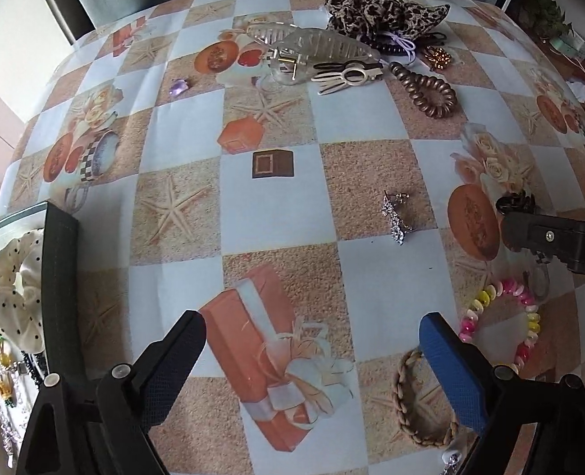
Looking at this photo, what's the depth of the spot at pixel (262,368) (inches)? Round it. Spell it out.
five inches
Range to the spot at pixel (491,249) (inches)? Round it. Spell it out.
six inches
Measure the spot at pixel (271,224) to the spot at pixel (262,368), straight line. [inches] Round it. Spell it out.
three inches
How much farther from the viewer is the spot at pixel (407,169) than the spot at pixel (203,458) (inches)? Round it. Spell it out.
two inches
